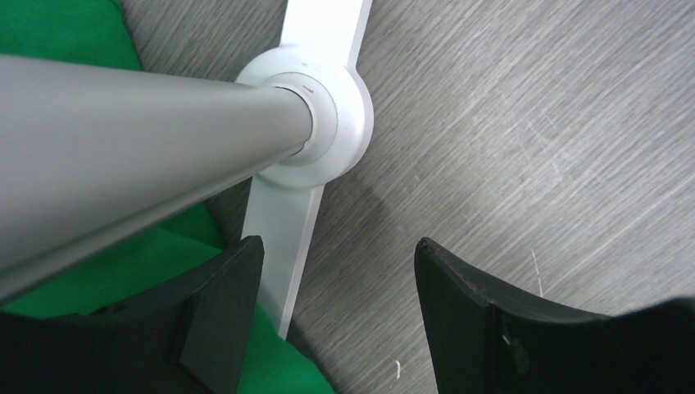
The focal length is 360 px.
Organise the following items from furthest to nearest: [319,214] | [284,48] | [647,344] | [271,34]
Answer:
[319,214], [271,34], [284,48], [647,344]

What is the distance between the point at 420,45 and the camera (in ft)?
0.515

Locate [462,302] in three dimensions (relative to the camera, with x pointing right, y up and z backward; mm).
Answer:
(31, -26, -90)

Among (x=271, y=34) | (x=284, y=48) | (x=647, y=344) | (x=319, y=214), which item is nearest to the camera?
(x=647, y=344)

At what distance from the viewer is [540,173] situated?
16.8 centimetres

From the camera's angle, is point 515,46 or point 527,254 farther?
point 527,254

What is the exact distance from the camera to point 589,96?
0.517 ft

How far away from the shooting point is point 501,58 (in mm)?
156

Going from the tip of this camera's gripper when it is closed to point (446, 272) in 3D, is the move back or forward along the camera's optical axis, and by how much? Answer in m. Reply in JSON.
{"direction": "back", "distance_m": 0.046}

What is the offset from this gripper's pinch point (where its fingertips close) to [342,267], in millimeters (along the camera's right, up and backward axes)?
(3, -17, -38)

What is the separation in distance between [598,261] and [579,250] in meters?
0.012

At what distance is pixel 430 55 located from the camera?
15.8 cm

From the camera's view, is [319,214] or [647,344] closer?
[647,344]

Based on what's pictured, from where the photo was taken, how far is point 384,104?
0.165 metres

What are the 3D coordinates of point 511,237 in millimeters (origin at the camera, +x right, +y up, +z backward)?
(84, -18, -177)

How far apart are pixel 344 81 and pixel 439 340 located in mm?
97

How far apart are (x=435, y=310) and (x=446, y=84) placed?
101 mm

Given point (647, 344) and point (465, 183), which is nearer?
point (647, 344)

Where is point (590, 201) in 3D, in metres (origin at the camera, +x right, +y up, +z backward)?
(0.119, 0.000, -0.170)

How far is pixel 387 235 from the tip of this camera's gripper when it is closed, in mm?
41

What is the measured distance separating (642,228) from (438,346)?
133 millimetres

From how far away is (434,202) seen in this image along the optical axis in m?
0.175

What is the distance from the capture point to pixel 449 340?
101 millimetres

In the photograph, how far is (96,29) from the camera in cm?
15.3

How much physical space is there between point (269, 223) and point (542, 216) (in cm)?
13.3

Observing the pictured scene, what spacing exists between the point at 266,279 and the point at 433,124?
10.9 cm

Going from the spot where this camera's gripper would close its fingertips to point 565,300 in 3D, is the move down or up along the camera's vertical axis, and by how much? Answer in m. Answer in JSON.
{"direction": "down", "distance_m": 0.033}
